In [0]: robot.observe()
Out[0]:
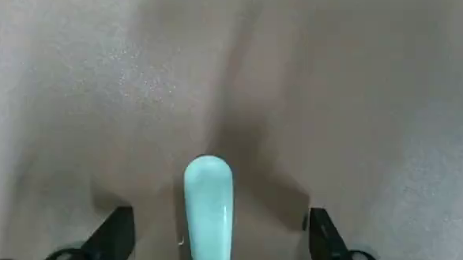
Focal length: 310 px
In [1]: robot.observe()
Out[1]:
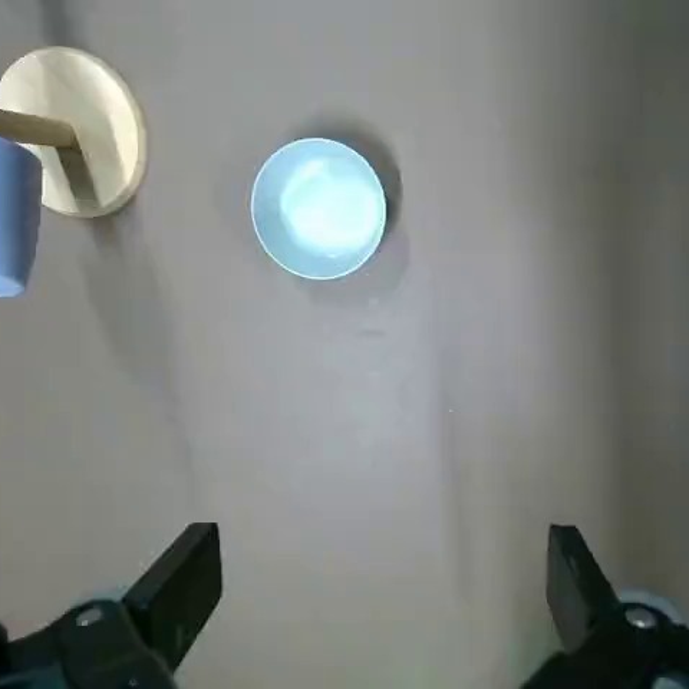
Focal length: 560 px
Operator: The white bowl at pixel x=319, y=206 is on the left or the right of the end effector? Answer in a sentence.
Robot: Horizontally, the white bowl at pixel x=319, y=206 is offset from the gripper to the left.
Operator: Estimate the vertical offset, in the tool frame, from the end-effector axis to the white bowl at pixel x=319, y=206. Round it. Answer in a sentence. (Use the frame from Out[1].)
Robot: The end-effector-frame vertical offset from the gripper line to the white bowl at pixel x=319, y=206 comes out to 14 cm up.
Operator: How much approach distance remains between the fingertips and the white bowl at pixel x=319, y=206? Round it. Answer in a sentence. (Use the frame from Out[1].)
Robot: Ignoring sideways offset, the white bowl at pixel x=319, y=206 is ahead of the fingertips along the gripper's pointing direction by 38 cm.
